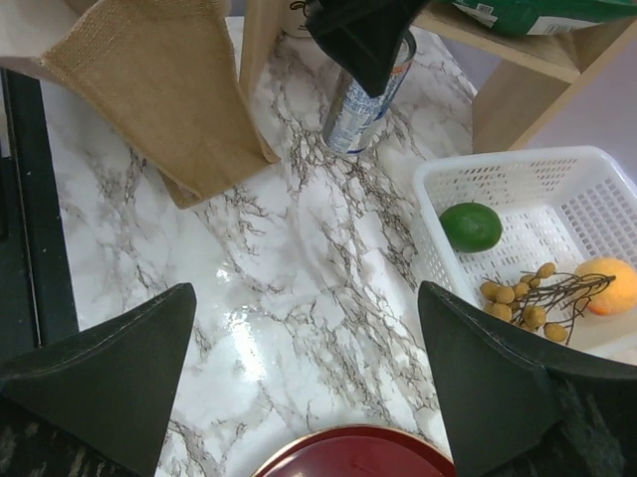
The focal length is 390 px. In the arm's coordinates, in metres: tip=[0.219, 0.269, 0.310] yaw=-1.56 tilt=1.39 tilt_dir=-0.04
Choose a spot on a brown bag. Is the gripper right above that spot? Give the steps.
Brown bag: pixel (151, 62)
Where the gripper would land: (244, 397)
Error right in the picture ≈ -0.108 m
Error up in the picture ≈ 0.219 m
Picture right, in the arm's axes = (cos(yaw), sin(yaw)) = (cos(-1.56), sin(-1.56)) = (0.011, -1.000)
Picture up, in the arm's axes = (-sin(yaw), cos(yaw)) = (1.000, 0.011)
Move = error right × picture right + error up × picture up = -0.108 × (0.011, -1.000) + 0.219 × (1.000, 0.011) = (0.218, 0.110) m
New position = tip + move = (0.219, 0.269) + (0.218, 0.110) = (0.437, 0.379) m
Distance to move = √(0.218² + 0.110²) = 0.244 m
Lined up (within 0.02 m)? 0.244 ≥ 0.02, so no
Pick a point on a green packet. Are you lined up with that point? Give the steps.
Green packet: pixel (508, 17)
Where the gripper would land: (244, 397)
Error right in the picture ≈ 0.213 m
Error up in the picture ≈ 0.326 m
Picture right, in the arm's axes = (cos(yaw), sin(yaw)) = (cos(-1.56), sin(-1.56)) = (0.011, -1.000)
Picture up, in the arm's axes = (-sin(yaw), cos(yaw)) = (1.000, 0.011)
Move = error right × picture right + error up × picture up = 0.213 × (0.011, -1.000) + 0.326 × (1.000, 0.011) = (0.328, -0.209) m
New position = tip + move = (0.219, 0.269) + (0.328, -0.209) = (0.547, 0.060) m
Distance to move = √(0.328² + (-0.209)²) = 0.389 m
Lined up (within 0.02 m)? 0.389 ≥ 0.02, so no
